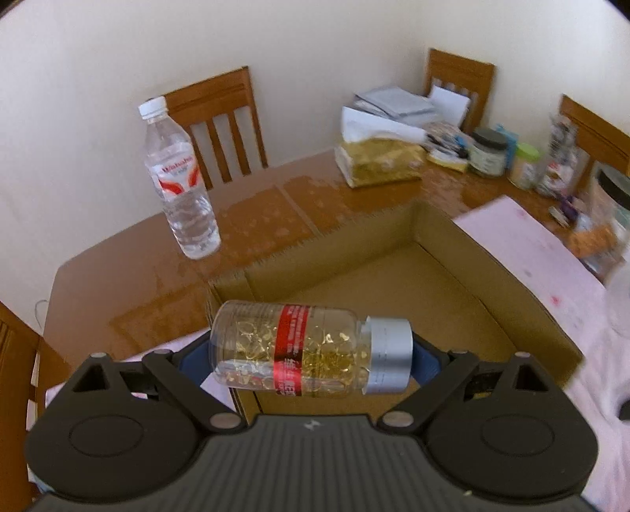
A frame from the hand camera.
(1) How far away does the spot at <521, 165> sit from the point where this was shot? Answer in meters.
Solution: 0.405 m
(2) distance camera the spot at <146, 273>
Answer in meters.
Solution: 0.381 m
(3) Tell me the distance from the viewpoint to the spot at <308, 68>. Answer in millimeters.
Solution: 995 mm
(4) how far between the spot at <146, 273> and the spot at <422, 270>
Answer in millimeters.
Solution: 374 mm
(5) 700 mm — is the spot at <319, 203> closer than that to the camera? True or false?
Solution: True
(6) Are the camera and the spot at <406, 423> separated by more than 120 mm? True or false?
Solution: False
